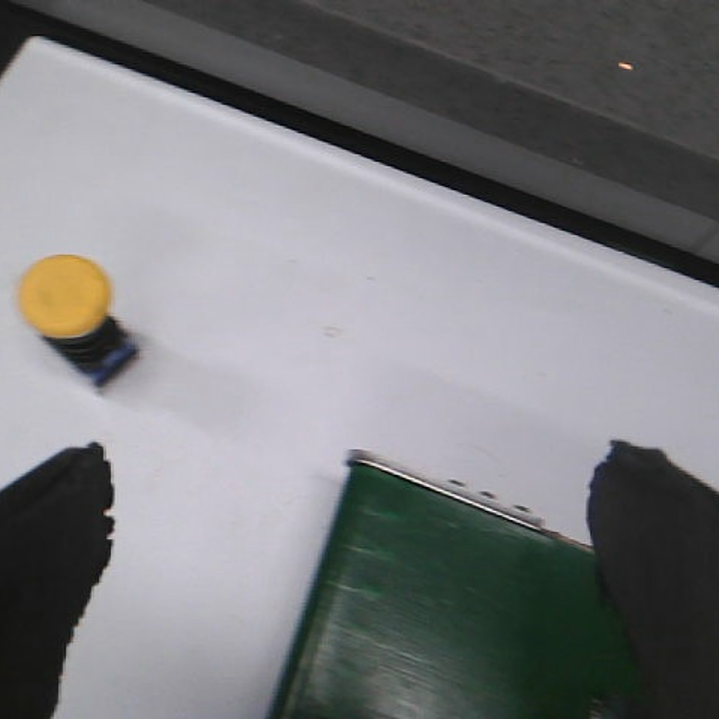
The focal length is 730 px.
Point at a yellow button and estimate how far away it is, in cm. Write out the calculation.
Pixel: (63, 291)
Opposite edges: (64, 255), (64, 337)
Apparent span = 337 - 255 = 82 px
Physical span: about 3.6 cm
Distance = focal length * physical span / apparent span = 730 * 3.6 / 82 = 32.0 cm
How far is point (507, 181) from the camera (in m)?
0.438
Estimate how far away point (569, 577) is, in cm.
29.0
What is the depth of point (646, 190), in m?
0.390
